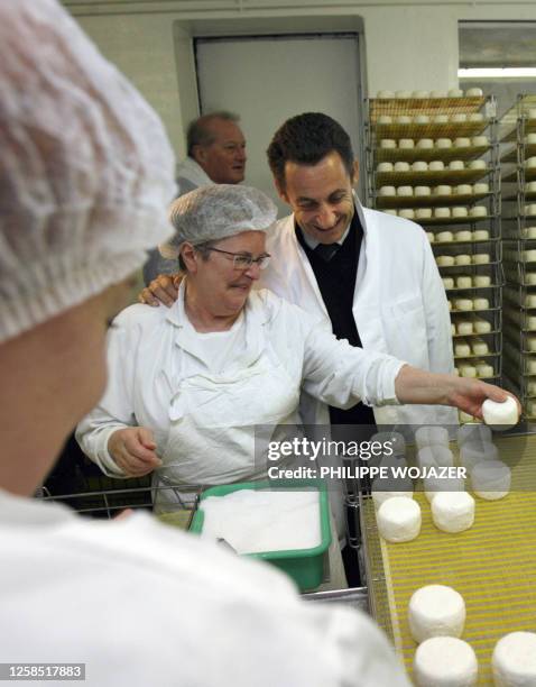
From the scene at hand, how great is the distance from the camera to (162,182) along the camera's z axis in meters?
0.36

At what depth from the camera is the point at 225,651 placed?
0.26m

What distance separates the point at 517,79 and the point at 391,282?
7.91 feet

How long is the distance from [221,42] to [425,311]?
241cm

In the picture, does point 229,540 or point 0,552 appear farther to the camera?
point 229,540

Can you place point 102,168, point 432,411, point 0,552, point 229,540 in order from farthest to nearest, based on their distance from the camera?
point 432,411 > point 229,540 > point 102,168 > point 0,552

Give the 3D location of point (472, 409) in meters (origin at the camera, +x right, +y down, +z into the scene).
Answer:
(0.49, 0.16, 1.16)

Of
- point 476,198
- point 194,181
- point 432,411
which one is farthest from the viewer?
point 476,198

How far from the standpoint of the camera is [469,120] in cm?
262

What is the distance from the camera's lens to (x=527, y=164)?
8.73 feet

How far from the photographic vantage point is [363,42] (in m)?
3.04

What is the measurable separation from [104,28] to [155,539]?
134 inches

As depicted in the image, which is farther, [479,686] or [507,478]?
[507,478]

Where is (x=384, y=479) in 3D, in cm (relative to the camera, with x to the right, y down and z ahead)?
(26, 31, 109)

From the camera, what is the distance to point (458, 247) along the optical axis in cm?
321

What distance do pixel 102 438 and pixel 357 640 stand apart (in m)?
1.05

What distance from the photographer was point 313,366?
1.45 meters

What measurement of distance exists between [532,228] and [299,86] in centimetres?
171

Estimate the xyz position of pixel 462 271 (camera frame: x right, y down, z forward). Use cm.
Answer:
(125, -47, 314)

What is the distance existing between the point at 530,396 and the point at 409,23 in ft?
7.72

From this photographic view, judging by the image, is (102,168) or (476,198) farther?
(476,198)

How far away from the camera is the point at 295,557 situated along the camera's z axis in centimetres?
83

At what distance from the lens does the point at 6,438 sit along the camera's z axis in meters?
0.30
